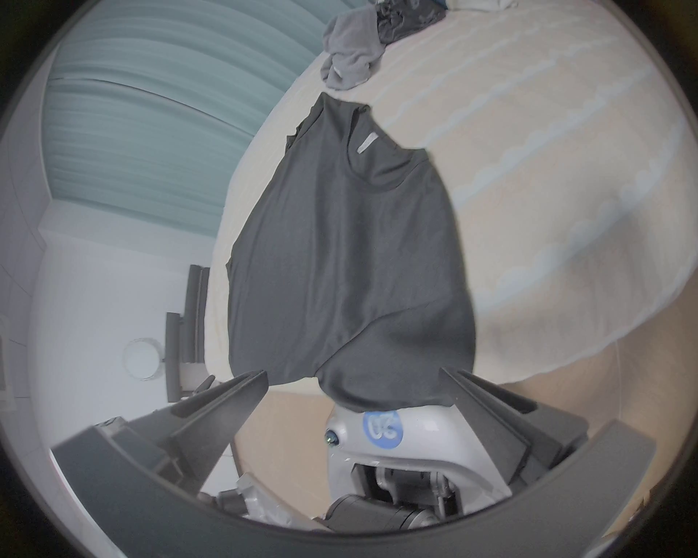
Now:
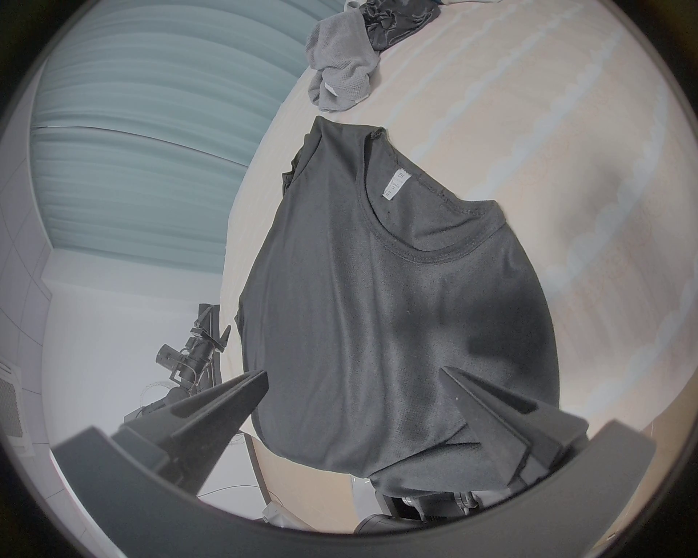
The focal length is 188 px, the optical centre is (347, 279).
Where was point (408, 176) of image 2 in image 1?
[376, 136]
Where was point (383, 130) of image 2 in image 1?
[368, 106]
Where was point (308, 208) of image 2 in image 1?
[304, 163]
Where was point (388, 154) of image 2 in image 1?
[368, 123]
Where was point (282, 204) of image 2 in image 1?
[283, 161]
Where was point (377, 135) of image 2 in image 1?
[363, 110]
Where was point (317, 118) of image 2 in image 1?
[322, 93]
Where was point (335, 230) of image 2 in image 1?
[320, 177]
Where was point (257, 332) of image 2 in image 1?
[244, 272]
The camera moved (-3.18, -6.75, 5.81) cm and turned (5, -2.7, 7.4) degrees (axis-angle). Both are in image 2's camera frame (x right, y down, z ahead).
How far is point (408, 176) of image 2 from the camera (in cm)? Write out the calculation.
In image 1: (376, 136)
Lens distortion: too large to triangulate
Depth by eye ≈ 15.6 cm
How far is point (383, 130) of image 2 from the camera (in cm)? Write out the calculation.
In image 1: (368, 106)
Lens distortion: too large to triangulate
Depth by eye ≈ 18.6 cm
